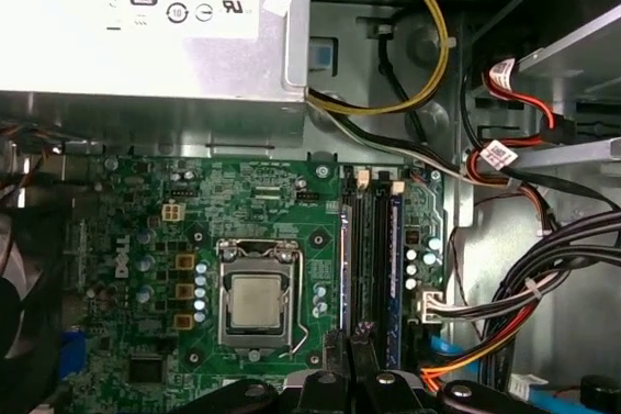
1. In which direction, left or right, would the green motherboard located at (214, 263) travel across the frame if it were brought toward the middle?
Right
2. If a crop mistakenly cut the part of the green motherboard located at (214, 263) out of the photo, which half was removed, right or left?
Left
